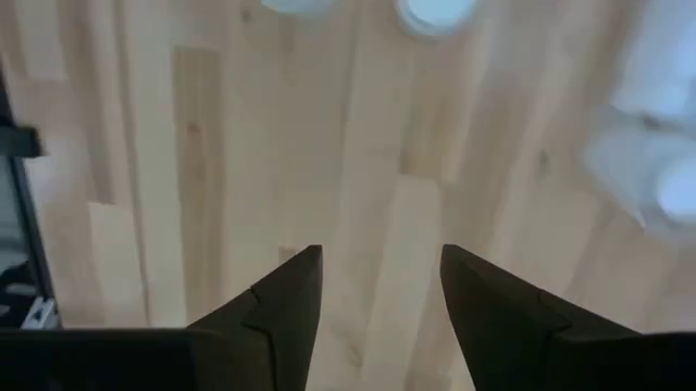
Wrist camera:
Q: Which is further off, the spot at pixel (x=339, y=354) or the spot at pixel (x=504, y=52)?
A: spot at pixel (x=339, y=354)
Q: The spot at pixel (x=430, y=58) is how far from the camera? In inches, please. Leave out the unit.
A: 9.4
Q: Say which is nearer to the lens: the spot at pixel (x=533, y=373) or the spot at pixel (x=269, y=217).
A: spot at pixel (x=533, y=373)
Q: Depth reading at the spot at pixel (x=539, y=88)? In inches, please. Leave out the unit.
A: 9.3
